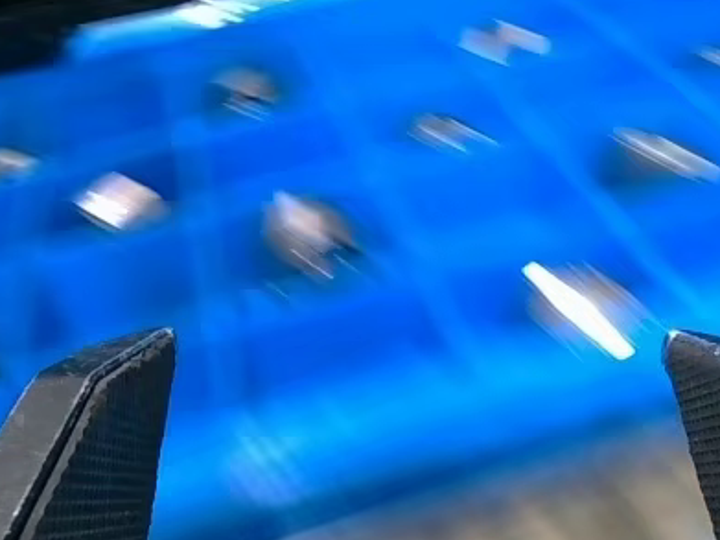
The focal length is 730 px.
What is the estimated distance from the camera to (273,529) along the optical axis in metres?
0.133

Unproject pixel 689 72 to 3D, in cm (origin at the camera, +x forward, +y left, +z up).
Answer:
(25.5, -11.4, 6.8)

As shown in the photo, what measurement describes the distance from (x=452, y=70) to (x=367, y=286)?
0.113 meters

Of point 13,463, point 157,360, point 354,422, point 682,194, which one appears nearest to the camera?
point 13,463

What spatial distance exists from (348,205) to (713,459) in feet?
0.450

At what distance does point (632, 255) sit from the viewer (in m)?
0.176

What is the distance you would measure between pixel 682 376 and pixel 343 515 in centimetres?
6.7

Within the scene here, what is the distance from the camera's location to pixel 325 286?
188mm

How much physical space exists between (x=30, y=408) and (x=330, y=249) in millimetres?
132

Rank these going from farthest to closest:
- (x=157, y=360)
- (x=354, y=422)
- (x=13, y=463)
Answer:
(x=354, y=422)
(x=157, y=360)
(x=13, y=463)

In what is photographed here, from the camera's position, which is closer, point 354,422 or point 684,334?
point 684,334

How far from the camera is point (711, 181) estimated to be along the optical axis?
0.205 m

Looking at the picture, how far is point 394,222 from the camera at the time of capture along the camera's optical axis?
0.206 meters

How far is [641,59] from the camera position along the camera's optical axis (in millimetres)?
255

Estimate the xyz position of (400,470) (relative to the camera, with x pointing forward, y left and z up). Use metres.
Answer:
(0.134, -0.007, -0.037)

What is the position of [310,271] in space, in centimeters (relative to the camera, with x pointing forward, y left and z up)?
(19.8, 1.4, -0.1)

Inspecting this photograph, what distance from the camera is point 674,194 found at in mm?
201

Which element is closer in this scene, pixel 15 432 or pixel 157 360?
pixel 15 432

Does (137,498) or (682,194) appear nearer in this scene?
(137,498)

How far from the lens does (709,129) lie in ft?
0.734

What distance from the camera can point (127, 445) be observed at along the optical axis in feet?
0.268

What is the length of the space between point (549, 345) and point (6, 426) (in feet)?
0.416

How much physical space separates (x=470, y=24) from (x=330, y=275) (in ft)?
0.505
